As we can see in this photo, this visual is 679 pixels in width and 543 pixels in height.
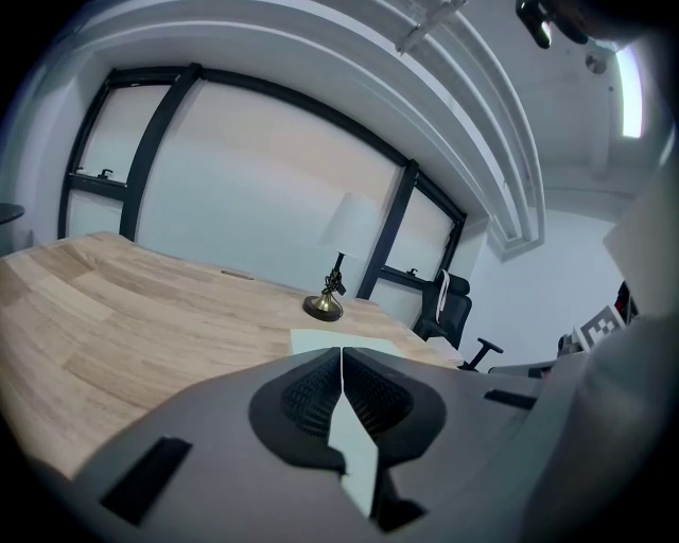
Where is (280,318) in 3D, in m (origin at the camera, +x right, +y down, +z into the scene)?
(-0.149, 0.119, 0.384)

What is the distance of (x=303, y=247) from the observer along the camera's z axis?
37.36 inches

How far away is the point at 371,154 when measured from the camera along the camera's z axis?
94.1 centimetres

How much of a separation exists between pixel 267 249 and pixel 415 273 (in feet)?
3.961

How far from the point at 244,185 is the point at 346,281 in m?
0.871

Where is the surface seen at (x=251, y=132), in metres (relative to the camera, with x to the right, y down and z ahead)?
(-0.487, -0.780, 0.658)

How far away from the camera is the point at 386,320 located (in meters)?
0.637

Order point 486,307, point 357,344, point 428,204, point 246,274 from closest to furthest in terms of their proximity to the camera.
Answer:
1. point 357,344
2. point 246,274
3. point 428,204
4. point 486,307

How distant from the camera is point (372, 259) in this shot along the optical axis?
3.714 feet

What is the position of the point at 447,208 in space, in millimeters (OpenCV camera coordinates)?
(980, -578, 1247)

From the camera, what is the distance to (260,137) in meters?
0.685

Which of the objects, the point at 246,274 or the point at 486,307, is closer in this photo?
the point at 246,274

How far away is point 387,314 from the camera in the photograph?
72.0 cm

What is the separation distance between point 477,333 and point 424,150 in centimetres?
200.2

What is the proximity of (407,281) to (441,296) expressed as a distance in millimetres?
310

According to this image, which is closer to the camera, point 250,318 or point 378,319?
point 250,318

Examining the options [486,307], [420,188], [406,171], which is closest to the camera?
[406,171]

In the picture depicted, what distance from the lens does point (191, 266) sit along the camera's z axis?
1.372ft

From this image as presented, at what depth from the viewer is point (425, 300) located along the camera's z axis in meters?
1.192

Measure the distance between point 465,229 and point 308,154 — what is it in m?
1.564

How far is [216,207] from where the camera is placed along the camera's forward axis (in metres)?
0.709

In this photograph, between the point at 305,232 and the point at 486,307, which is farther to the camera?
the point at 486,307

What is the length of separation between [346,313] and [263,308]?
29.1 centimetres
